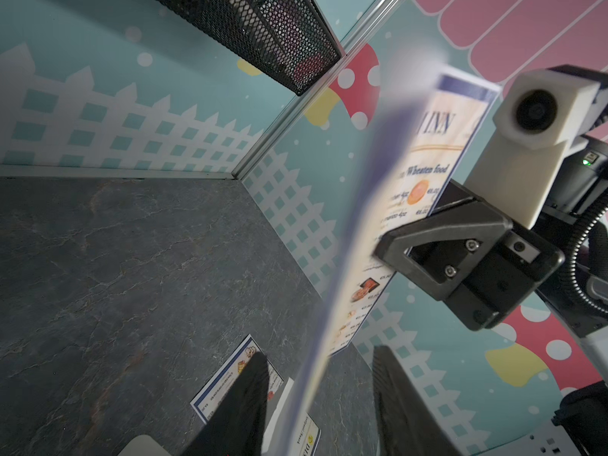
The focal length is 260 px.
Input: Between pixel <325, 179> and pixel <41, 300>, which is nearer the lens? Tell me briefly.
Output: The nearer one is pixel <41, 300>.
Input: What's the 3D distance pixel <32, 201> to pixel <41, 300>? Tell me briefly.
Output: That's roughly 0.137 m.
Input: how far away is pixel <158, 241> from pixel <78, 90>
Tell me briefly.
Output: roughly 0.229 m
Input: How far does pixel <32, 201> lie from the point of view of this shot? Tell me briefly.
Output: That's 0.356 m.
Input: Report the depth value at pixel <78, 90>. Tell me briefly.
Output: That's 0.364 m.
